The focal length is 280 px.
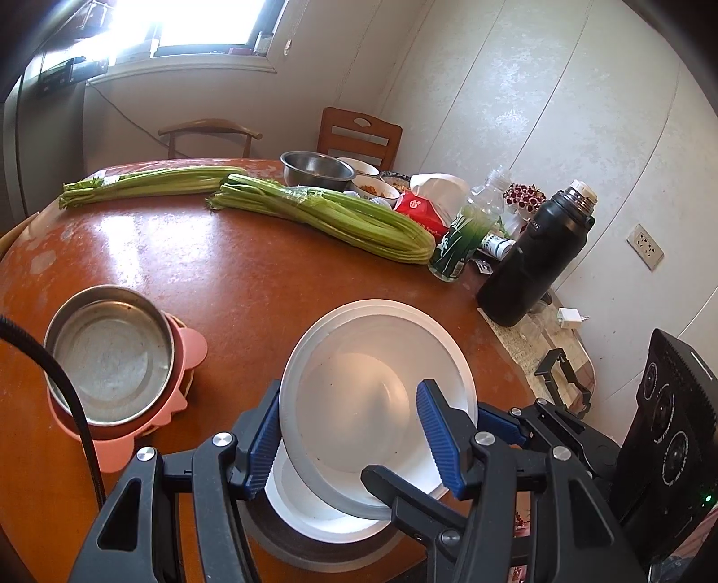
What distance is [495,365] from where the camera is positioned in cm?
38.7

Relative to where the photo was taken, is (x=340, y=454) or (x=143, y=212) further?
(x=143, y=212)

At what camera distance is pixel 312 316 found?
332 mm

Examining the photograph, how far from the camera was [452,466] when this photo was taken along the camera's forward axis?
0.238ft

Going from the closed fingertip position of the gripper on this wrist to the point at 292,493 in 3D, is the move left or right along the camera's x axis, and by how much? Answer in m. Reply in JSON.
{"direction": "left", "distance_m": 0.051}

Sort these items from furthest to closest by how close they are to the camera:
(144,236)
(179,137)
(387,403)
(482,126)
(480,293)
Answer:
(179,137) → (482,126) → (480,293) → (144,236) → (387,403)

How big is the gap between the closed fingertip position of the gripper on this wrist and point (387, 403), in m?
0.044

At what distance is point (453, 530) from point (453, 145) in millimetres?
1200

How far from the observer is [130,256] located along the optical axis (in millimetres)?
283

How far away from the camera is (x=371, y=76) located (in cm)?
102.6

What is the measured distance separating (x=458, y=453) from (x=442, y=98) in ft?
4.335

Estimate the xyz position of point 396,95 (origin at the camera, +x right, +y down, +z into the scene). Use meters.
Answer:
(0.210, -1.135, 1.090)

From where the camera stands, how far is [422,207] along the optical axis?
0.497 metres

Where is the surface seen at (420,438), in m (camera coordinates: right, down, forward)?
(0.039, 0.077, 0.153)

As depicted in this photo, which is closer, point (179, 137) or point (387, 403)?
point (387, 403)

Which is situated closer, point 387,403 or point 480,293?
point 387,403

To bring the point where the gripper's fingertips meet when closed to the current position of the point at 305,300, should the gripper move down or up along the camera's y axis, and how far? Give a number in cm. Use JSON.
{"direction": "up", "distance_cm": 5.1}

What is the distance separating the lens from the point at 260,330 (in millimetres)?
292

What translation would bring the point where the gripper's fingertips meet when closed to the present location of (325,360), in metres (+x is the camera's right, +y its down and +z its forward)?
(-0.016, -0.010, 0.014)

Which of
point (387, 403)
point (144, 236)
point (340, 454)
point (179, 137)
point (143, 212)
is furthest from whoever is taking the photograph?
point (179, 137)

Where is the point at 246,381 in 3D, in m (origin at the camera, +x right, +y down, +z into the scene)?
(-0.107, 0.067, 0.247)

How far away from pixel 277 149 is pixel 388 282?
115.6cm

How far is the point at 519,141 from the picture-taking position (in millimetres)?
685

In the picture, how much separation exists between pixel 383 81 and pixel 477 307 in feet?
4.459

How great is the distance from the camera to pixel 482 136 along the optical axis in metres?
0.803

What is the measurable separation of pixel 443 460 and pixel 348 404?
0.081 m

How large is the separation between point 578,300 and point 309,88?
1416 mm
